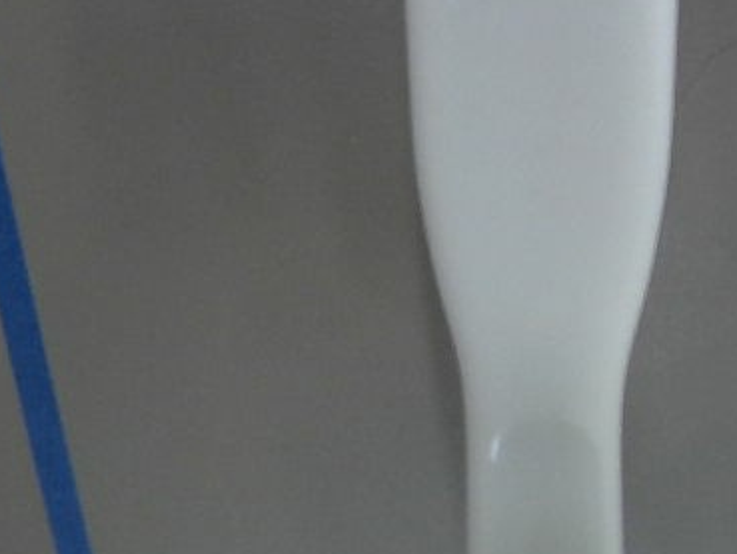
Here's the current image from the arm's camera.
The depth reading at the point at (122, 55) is 23.0 cm.
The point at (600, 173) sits 12.4 cm from the camera.
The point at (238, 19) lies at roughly 22.4 cm from the camera.
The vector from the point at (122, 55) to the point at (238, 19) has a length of 3.0 cm.
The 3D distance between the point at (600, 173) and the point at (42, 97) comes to 16.1 cm.
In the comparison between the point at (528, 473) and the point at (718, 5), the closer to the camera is the point at (528, 473).
